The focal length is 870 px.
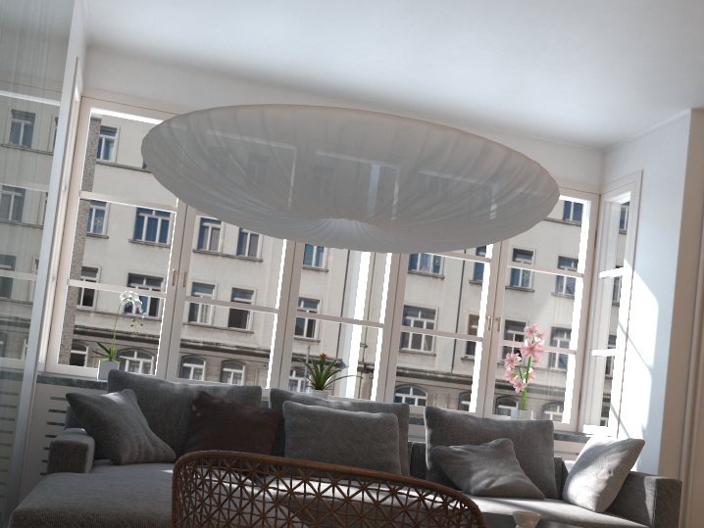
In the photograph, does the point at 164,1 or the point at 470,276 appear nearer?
the point at 164,1

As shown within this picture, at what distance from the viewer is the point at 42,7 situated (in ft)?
11.0

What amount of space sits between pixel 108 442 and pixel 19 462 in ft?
2.26

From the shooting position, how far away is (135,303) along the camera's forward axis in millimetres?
5048

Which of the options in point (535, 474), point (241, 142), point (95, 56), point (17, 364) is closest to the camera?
point (241, 142)

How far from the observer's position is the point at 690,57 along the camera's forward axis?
179 inches

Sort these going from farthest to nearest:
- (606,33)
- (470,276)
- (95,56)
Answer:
1. (470,276)
2. (95,56)
3. (606,33)

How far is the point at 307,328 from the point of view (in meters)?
59.2

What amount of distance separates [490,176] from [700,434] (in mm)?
3104

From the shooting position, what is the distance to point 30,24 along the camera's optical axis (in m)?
3.14

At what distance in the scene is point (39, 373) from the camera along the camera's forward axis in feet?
16.0

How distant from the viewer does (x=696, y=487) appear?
4912mm

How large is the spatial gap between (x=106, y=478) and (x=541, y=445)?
2.68 metres

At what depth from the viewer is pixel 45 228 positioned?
429 centimetres

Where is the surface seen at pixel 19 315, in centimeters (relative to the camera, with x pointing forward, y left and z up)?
(369, 142, -22)

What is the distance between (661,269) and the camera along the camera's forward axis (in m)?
5.20

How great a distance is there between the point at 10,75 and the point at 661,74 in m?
3.41

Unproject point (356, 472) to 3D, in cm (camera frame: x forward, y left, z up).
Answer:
(157, -1, -38)

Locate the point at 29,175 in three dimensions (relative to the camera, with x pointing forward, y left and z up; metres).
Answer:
(3.54, 1.29, 0.35)

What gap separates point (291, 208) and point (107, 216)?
61269 millimetres

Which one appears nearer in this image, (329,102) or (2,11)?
(2,11)

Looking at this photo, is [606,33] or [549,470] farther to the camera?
[549,470]

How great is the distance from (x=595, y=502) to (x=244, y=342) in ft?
184
